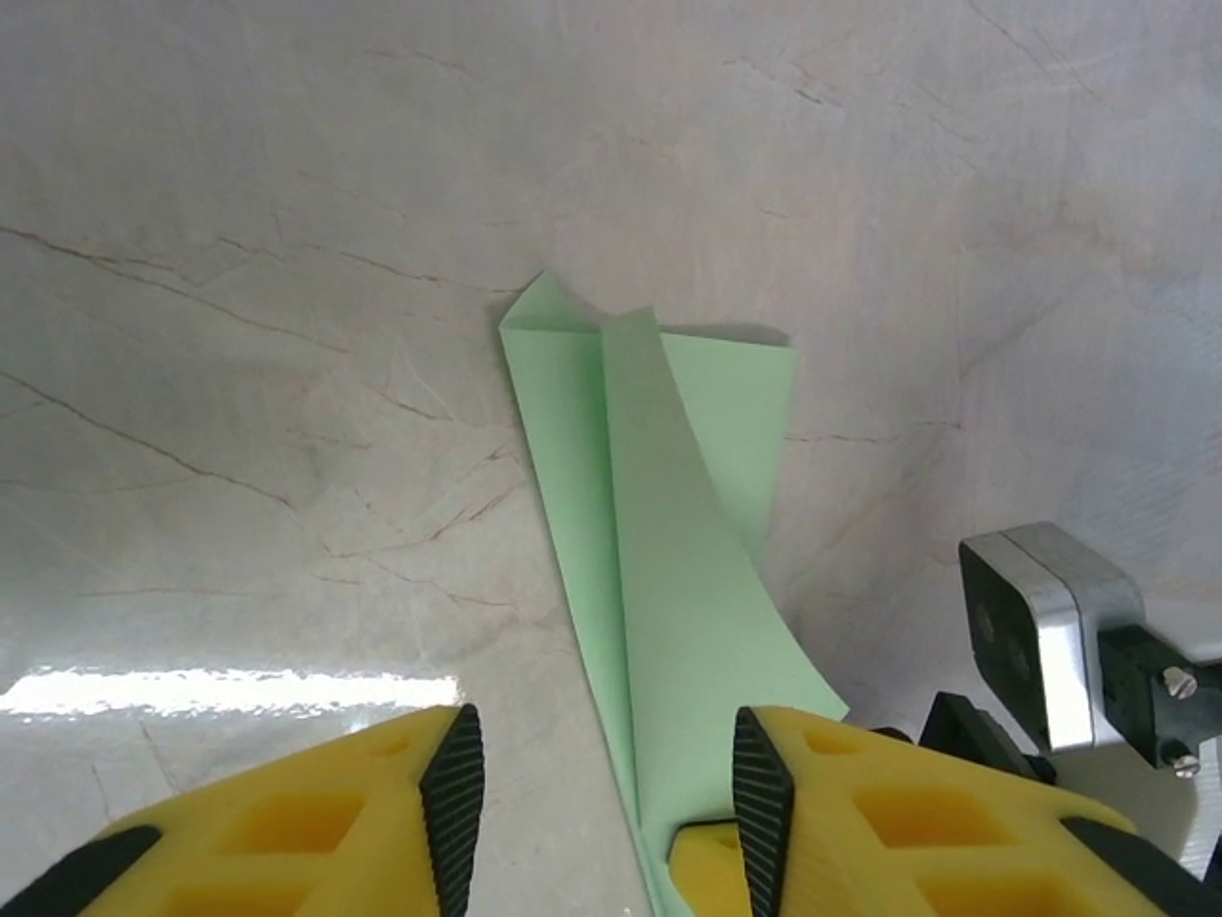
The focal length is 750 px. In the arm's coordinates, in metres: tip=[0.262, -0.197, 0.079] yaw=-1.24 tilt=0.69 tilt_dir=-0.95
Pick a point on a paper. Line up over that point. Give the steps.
Paper: at (655, 430)
Spot straight below the gripper: (397, 579)
Error right in the picture ≈ 0.061 m
Error up in the picture ≈ 0.020 m
Picture right, in the arm's axes = (cos(yaw), sin(yaw)) = (cos(-1.24), sin(-1.24)) = (0.325, -0.946)
Picture up, in the arm's axes = (-sin(yaw), cos(yaw)) = (0.946, 0.325)
Move = error right * picture right + error up * picture up = 0.061 * (0.325, -0.946) + 0.020 * (0.946, 0.325) = (0.039, -0.051) m
Goal = tip + move = (0.262, -0.197) + (0.039, -0.051) = (0.301, -0.248) m
Distance to move = sqrt(0.039^2 + (-0.051)^2) = 0.064 m
Lined up before the move (within 0.02 m)? 0.064 >= 0.02, so no
